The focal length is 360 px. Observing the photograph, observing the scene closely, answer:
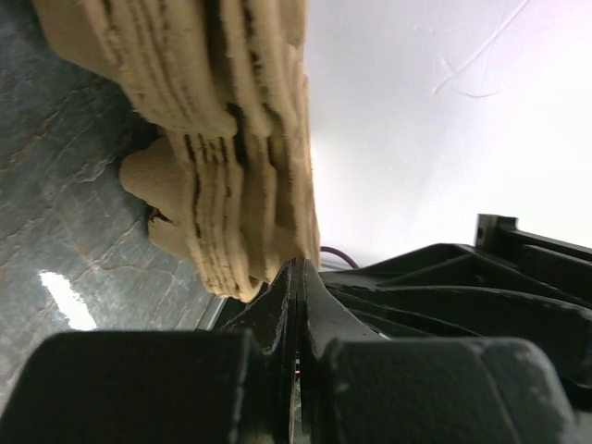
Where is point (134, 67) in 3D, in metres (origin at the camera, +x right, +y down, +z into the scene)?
(-0.042, -0.039, 0.091)

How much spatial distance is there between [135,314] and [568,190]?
627 mm

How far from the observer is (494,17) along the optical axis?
0.44 meters

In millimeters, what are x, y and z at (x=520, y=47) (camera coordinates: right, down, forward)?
(278, -223, 456)

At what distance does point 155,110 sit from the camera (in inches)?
4.05

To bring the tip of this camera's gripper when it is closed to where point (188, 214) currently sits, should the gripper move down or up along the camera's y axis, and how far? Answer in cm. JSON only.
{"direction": "up", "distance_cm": 2.2}

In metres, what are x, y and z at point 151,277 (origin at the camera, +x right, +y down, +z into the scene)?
(-0.090, 0.033, 0.216)

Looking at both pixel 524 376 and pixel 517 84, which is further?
pixel 517 84

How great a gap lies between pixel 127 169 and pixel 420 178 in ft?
1.73

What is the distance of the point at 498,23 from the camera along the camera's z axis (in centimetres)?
44.7

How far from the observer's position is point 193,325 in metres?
0.29

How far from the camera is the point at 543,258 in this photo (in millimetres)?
136

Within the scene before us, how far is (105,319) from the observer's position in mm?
180

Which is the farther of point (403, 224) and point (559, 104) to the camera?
point (403, 224)

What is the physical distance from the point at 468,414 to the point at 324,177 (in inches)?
24.98

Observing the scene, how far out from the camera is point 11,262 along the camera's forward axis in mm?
124

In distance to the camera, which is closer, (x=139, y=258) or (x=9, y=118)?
(x=9, y=118)

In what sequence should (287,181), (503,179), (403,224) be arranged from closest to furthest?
(287,181), (503,179), (403,224)

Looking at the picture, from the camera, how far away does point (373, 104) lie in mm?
549

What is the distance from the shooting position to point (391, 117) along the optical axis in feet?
1.82

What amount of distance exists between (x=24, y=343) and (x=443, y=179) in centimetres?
58.6

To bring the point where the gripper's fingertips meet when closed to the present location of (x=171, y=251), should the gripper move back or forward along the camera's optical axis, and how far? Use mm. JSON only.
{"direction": "forward", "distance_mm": 52}

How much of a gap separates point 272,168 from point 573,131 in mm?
547

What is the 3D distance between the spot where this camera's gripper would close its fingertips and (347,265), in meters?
0.64

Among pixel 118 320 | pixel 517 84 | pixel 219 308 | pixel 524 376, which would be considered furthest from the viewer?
pixel 517 84

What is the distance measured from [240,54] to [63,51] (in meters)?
0.07

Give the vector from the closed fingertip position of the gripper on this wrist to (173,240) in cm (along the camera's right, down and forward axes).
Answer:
(-6.7, -0.9, 4.4)
